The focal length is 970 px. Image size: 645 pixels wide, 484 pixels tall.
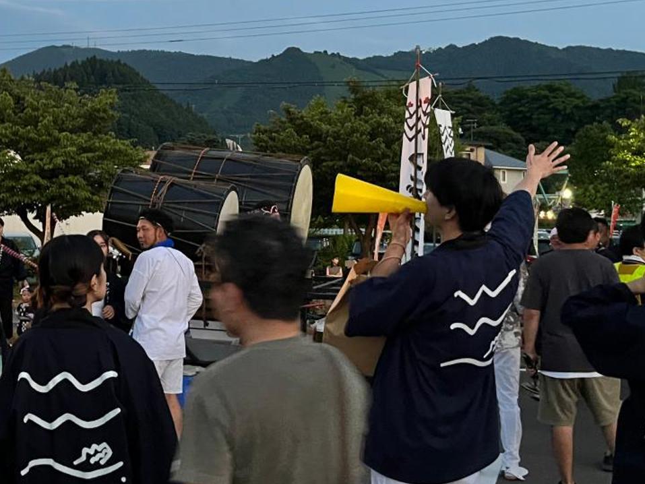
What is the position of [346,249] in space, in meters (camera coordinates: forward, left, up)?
(26.88, -0.63, -0.21)

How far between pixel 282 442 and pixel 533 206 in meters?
2.01

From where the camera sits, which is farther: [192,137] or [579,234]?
[192,137]

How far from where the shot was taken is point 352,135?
32691 mm

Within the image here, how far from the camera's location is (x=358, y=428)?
2145mm

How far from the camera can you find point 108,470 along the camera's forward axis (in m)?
2.76

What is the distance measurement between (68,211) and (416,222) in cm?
2710

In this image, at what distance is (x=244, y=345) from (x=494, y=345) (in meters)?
1.58

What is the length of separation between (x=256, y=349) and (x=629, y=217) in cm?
4345

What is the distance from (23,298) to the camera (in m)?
12.5

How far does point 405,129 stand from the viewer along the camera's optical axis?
885cm

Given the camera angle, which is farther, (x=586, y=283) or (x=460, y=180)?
(x=586, y=283)

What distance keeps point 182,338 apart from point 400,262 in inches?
140

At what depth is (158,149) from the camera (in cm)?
1563

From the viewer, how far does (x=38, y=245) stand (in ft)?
123

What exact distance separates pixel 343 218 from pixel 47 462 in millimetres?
29865

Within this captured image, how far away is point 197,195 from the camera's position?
14342mm

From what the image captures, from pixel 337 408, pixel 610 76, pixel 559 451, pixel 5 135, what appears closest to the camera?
pixel 337 408

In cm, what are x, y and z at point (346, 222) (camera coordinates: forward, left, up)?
(3058, -72, 60)

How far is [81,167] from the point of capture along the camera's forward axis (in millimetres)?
31168

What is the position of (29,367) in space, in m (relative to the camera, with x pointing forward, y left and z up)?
(2.76, 0.85, -0.36)

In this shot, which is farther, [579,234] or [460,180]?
[579,234]

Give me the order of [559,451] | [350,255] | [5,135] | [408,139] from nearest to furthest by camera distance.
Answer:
[559,451] → [408,139] → [350,255] → [5,135]
